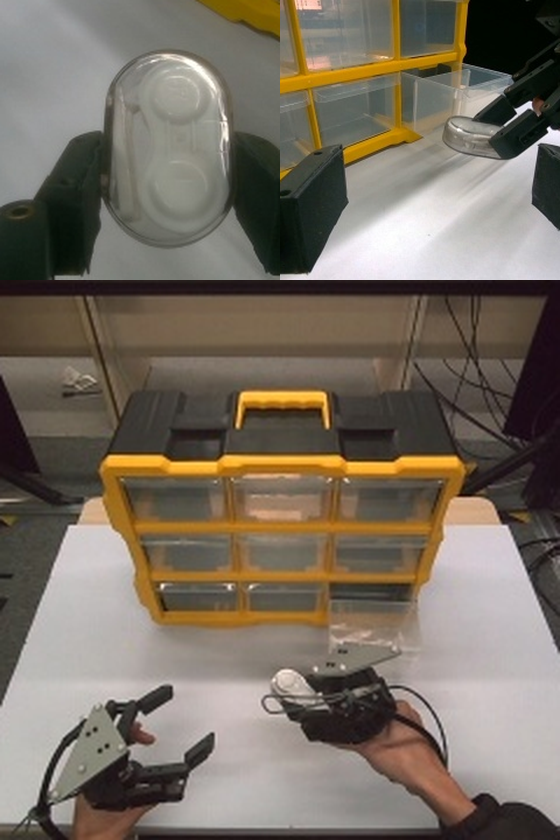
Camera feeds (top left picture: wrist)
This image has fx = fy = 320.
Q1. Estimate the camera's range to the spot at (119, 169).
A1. The spot at (119, 169) appears at a camera distance of 8.3 centimetres.

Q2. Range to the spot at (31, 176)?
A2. The distance between the lens and the spot at (31, 176) is 19.8 centimetres.

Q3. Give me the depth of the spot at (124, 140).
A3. From the viewpoint of this photo, the spot at (124, 140) is 8.5 centimetres away.

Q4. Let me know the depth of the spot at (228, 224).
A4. The estimated depth of the spot at (228, 224) from the camera is 17.4 centimetres.

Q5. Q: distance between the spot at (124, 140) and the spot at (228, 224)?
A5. Straight-line distance, the spot at (124, 140) to the spot at (228, 224): 11.3 centimetres.

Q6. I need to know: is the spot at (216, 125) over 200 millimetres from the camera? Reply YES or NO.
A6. NO

